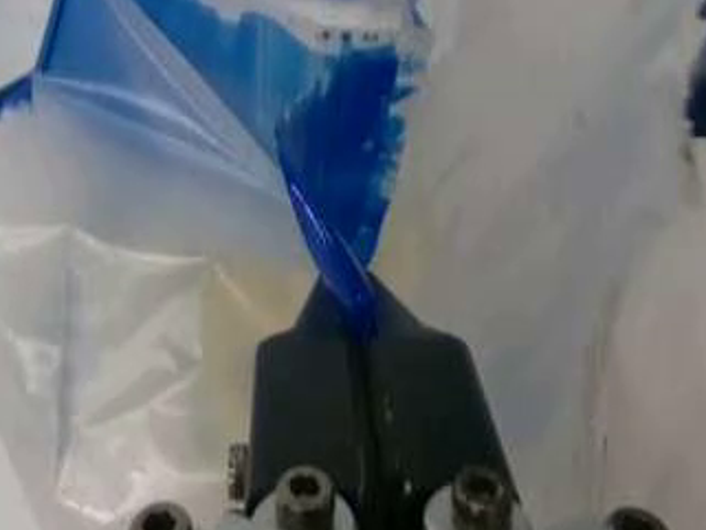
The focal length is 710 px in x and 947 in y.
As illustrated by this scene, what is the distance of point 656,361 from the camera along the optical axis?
0.43 meters

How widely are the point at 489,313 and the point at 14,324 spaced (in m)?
0.23

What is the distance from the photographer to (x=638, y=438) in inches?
16.97

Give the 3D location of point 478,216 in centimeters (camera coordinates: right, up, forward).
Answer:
(6.2, 1.8, 37.0)

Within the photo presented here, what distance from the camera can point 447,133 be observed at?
35.9 cm

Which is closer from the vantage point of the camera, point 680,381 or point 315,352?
point 315,352

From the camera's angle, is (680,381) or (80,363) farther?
(680,381)

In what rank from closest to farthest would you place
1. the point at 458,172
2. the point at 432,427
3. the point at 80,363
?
the point at 432,427
the point at 80,363
the point at 458,172

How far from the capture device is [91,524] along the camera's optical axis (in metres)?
0.26

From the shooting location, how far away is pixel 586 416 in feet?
1.34

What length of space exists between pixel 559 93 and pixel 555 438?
0.14 metres

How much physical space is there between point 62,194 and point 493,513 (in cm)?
21.1

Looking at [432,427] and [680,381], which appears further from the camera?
[680,381]

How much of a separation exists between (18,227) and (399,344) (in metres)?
0.19

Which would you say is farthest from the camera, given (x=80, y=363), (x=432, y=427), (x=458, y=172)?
(x=458, y=172)

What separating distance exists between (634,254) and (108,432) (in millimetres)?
305

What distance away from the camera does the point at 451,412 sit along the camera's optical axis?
4.05 inches

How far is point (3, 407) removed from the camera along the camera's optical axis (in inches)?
9.88

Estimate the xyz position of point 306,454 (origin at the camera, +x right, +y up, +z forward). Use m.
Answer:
(-0.007, -0.020, 0.097)

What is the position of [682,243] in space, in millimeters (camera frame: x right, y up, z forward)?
(195, 9, 443)

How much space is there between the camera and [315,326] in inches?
4.89

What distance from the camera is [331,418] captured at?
0.335 feet

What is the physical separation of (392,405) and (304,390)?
1.4cm
